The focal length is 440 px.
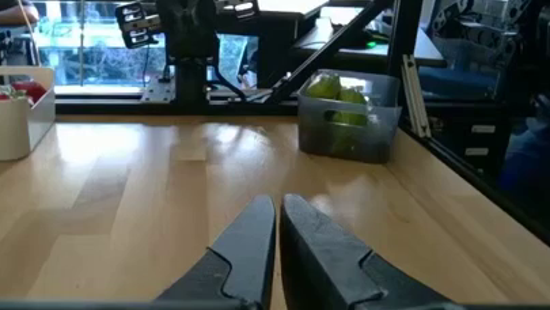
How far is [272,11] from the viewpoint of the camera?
41.47 inches

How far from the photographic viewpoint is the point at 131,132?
0.668 m

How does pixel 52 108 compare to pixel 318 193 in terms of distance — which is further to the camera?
pixel 52 108

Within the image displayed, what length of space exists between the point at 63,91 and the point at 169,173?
39.3 cm

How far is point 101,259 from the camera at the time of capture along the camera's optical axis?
0.381 metres

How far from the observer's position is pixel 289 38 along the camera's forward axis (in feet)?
3.652

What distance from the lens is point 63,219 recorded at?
0.433 metres

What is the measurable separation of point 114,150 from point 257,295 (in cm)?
58.8

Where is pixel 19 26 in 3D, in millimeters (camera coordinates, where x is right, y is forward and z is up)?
(-1526, 2463, 765)

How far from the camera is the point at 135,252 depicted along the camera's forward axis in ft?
1.290

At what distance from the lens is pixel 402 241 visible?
0.446m

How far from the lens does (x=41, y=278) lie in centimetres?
34.9

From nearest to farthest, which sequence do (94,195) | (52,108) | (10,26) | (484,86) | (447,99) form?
(94,195), (52,108), (447,99), (484,86), (10,26)

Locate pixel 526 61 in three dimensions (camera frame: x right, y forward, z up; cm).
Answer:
(44.9, 81.7, 16.8)

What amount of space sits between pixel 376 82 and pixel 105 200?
1.600 ft

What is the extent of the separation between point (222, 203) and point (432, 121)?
50.0 centimetres

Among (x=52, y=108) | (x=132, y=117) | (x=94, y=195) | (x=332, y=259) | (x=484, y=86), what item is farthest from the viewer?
(x=484, y=86)

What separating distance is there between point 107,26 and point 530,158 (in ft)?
10.621

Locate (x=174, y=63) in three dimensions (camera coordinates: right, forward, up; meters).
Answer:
(-0.168, 0.715, 0.153)

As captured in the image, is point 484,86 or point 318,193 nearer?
point 318,193

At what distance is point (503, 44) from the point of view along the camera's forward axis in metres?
0.759

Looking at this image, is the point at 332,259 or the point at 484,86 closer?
the point at 332,259
